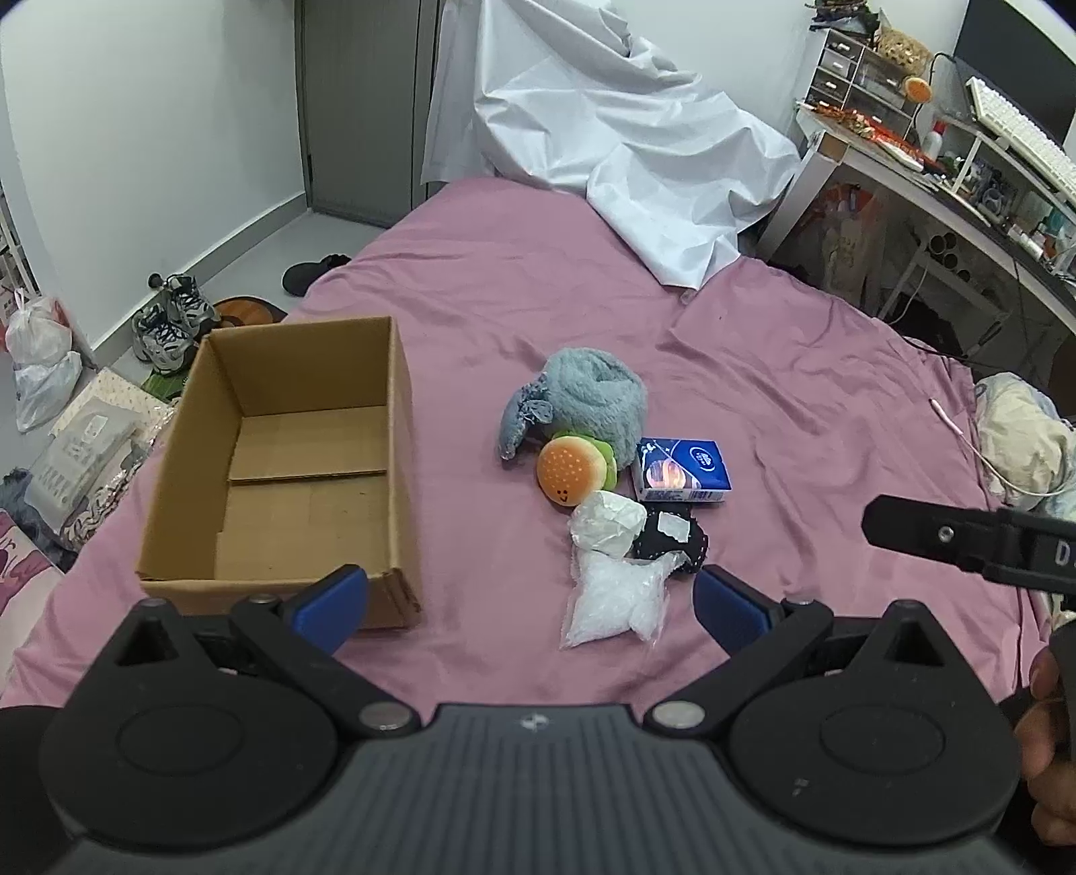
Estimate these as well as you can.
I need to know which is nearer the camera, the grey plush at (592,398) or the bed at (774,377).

The grey plush is in front.

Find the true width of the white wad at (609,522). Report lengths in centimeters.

Around 4.5 cm, I'd say.

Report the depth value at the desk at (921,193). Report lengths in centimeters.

Around 47.1 cm.

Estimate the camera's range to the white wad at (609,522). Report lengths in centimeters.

The camera is 30.9 cm from the white wad at (609,522).

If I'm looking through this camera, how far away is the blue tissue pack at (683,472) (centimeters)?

Roughly 35.7 cm from the viewpoint.

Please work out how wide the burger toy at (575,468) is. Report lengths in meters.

I'd say 0.058 m.

